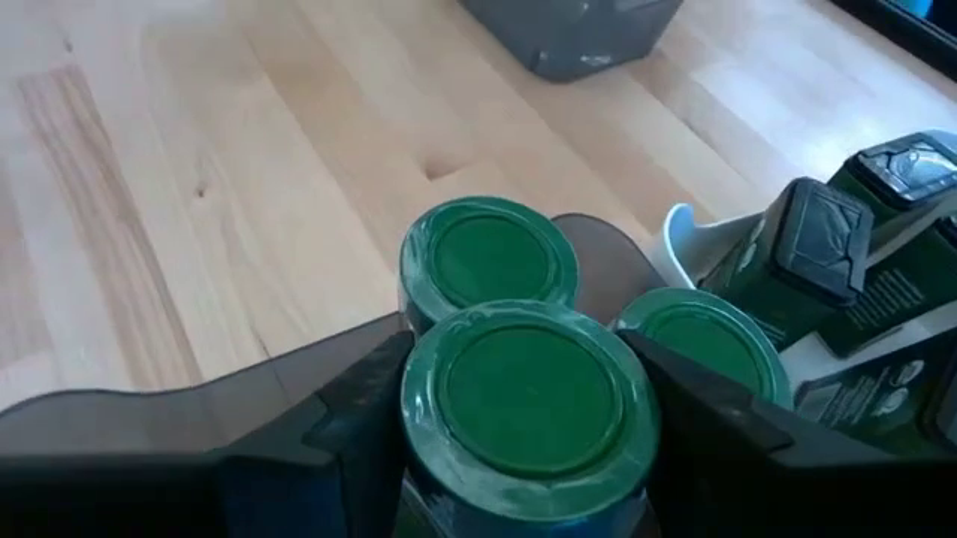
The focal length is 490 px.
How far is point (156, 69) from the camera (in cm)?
28.4
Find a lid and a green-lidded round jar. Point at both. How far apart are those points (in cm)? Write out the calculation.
Lid: at (530, 405), depth ~ 8.0 cm
Green-lidded round jar: at (486, 253), depth ~ 11.3 cm
Difference across the image ~ 2.7 cm
Depth difference = 11.3 - 8.0 = 3.3 cm
Distance = sqrt(difference across the image**2 + depth difference**2) = sqrt(2.7**2 + 3.3**2) = 4.3 cm
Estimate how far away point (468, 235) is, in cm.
11.5
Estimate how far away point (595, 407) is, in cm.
8.0
